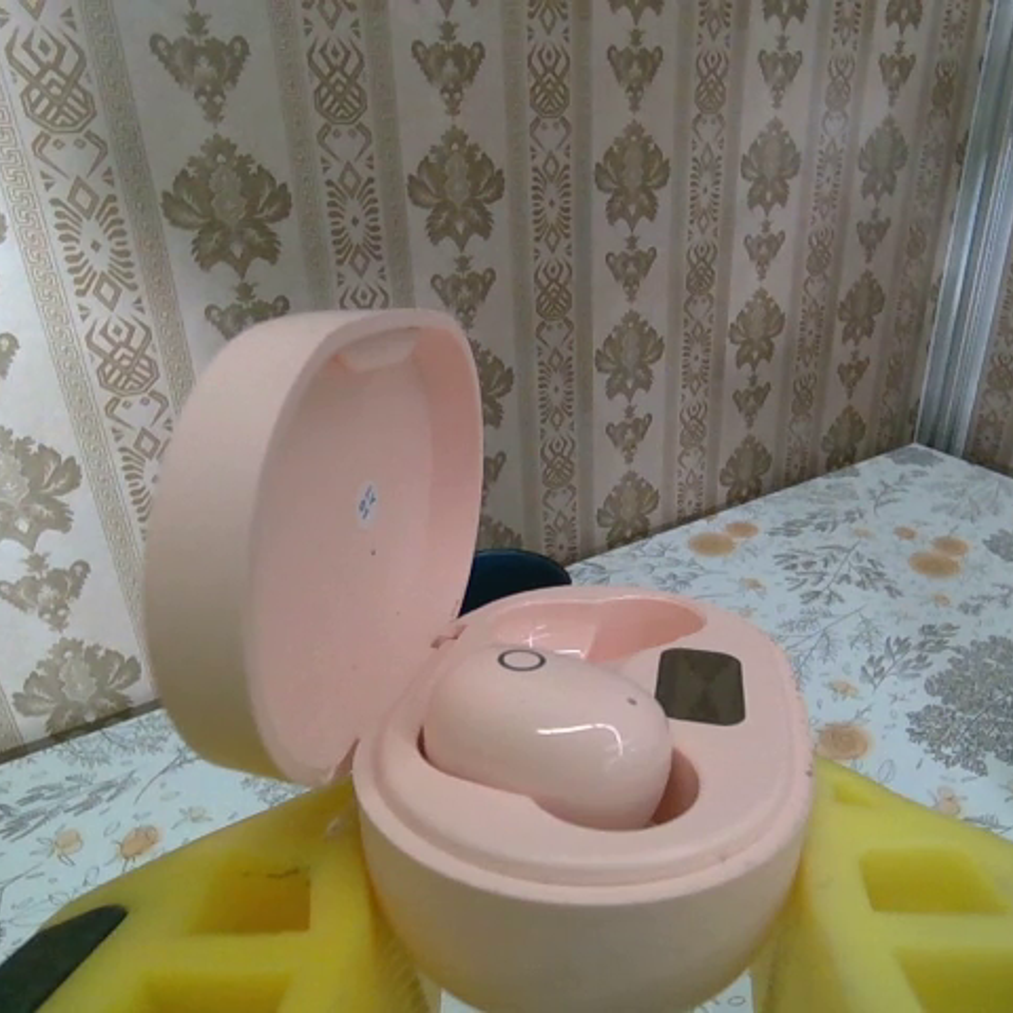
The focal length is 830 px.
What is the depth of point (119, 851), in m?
0.421
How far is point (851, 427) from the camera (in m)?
0.859
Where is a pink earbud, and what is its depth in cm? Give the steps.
Position in the image: (556, 729)
Opposite edges: (437, 685), (668, 778)
Apparent span = sqrt((668 - 437)^2 + (778 - 685)^2) = 249 px
Actual span ≈ 2.0 cm
Distance = focal length * actual span / apparent span = 830 * 2.0 / 249 = 6.7 cm
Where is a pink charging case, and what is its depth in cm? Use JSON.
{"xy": [321, 497], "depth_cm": 7.7}
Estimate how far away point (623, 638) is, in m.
0.101
